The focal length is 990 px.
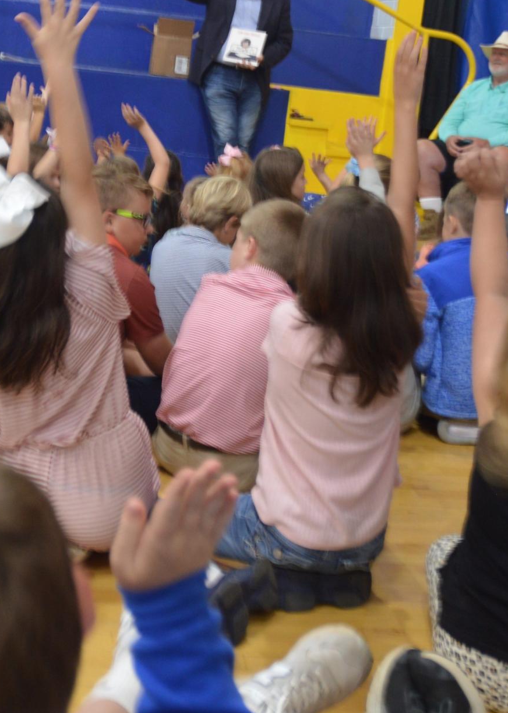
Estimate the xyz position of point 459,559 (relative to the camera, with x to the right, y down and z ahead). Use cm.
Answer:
(39, 38, 186)

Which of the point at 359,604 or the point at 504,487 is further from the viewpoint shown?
the point at 359,604

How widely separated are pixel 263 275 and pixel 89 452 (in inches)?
28.0

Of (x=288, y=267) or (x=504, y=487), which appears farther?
(x=288, y=267)

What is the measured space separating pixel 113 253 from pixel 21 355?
963 mm

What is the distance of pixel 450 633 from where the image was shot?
1.82 meters

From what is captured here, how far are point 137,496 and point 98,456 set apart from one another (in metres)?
0.14

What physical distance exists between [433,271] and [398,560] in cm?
129

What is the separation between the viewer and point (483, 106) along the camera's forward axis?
607cm

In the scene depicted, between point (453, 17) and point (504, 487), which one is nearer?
point (504, 487)

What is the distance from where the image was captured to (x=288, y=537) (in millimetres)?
2127

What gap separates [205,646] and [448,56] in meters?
7.61

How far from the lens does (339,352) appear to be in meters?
2.04

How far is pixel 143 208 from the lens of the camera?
3.10 metres

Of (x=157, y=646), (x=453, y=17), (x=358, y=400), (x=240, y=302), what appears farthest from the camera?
(x=453, y=17)

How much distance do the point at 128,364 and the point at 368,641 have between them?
1.28 metres

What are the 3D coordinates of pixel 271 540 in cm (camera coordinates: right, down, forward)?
(4, 40, 215)

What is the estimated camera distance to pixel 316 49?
23.3 feet

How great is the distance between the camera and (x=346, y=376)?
2055 millimetres

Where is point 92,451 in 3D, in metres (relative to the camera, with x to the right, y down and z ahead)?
(-0.35, 0.21, 2.15)

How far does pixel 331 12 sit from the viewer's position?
24.6ft

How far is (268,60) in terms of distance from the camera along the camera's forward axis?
6087mm

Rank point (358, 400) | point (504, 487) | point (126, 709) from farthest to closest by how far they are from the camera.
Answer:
point (358, 400) > point (504, 487) > point (126, 709)
